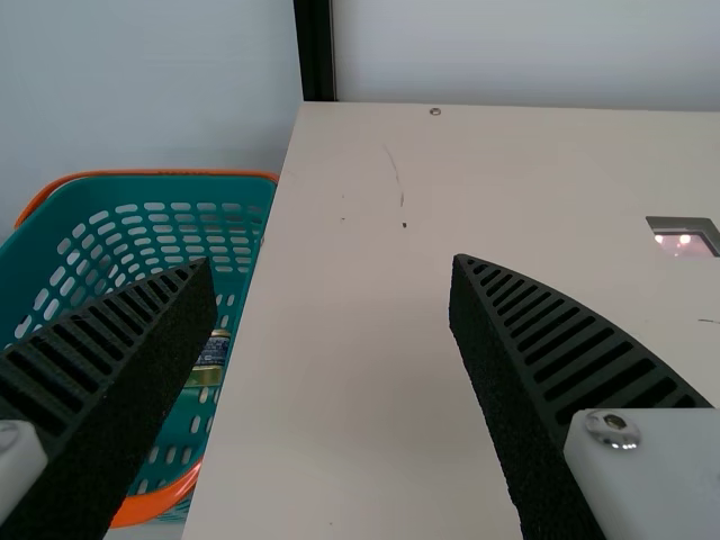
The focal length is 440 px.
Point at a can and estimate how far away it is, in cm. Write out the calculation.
Position in the image: (208, 368)
Edges: (202, 385), (227, 331)
Apparent span = sqrt((227 - 202)**2 + (385 - 331)**2) = 60 px
Real span ~ 7.1 cm
Distance from the camera = focal length * real span / apparent span = 440 * 7.1 / 60 = 52.1 cm
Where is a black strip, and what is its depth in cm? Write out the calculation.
Position in the image: (321, 28)
Edges: (298, 51), (332, 49)
Apparent span = sqrt((332 - 298)**2 + (51 - 49)**2) = 34 px
Real span ~ 4.0 cm
Distance from the camera = focal length * real span / apparent span = 440 * 4.0 / 34 = 51.8 cm
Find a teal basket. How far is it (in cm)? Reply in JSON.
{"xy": [106, 231], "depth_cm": 55.9}
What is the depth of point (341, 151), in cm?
48.7
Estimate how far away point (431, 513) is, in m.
0.252
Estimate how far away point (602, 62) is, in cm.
55.5
